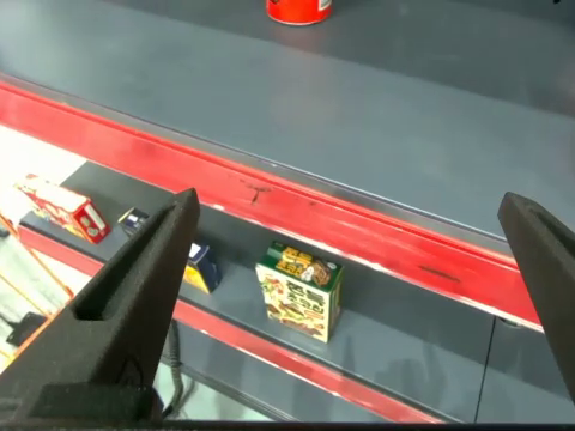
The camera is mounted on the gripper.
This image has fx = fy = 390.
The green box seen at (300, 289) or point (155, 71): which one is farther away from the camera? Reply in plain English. Looking at the green box seen at (300, 289) and point (155, 71), the one further back is the green box seen at (300, 289).
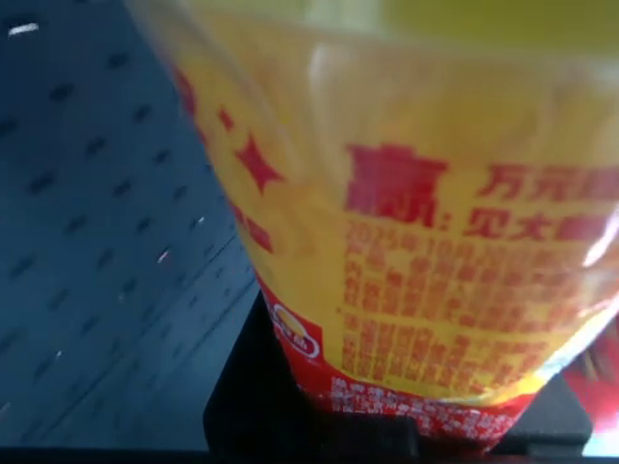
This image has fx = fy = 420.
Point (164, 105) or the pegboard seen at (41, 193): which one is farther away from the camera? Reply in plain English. Looking at point (164, 105) and the pegboard seen at (41, 193), the one further back is point (164, 105).
